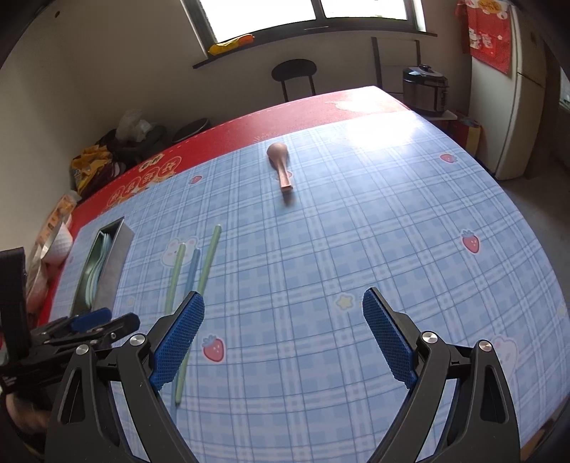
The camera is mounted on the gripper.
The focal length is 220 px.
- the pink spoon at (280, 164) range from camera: 32.4 cm
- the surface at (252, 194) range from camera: 31.1 cm
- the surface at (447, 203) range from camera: 21.1 cm
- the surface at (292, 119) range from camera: 44.0 cm
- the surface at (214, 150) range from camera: 44.8 cm
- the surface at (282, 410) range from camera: 14.1 cm
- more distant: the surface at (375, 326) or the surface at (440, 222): The surface at (440, 222)
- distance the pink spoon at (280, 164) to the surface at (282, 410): 31.3 cm
